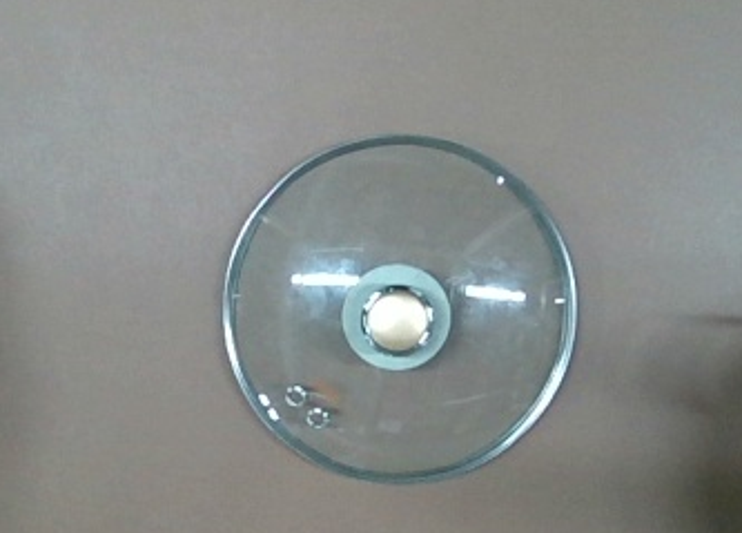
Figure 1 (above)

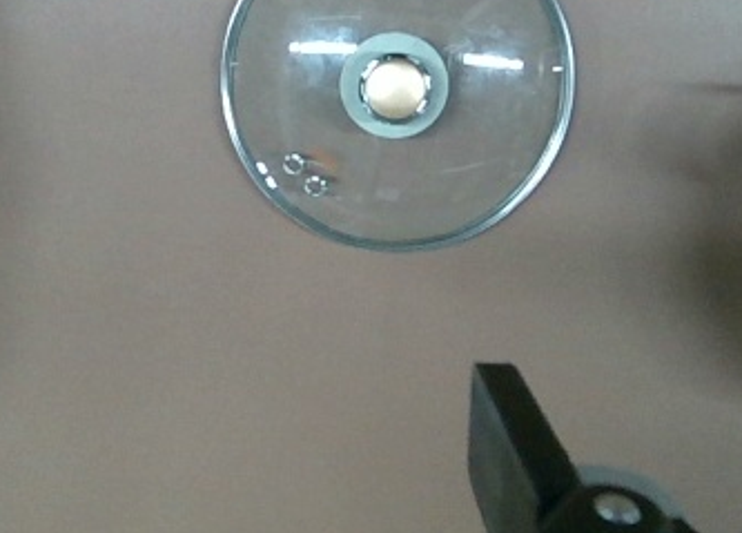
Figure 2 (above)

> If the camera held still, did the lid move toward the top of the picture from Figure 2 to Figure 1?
No.
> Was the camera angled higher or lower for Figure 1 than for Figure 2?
Higher.
